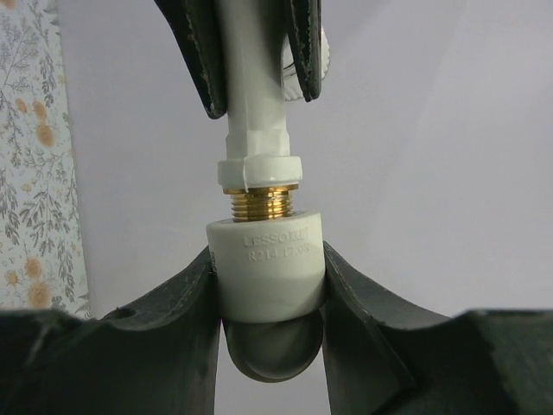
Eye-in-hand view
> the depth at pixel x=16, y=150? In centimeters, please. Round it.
49 cm
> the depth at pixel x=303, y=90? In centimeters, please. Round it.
10 cm
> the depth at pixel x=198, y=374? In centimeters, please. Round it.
9 cm
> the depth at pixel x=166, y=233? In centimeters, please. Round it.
61 cm
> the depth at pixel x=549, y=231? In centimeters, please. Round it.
58 cm
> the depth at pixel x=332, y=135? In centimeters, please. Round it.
61 cm
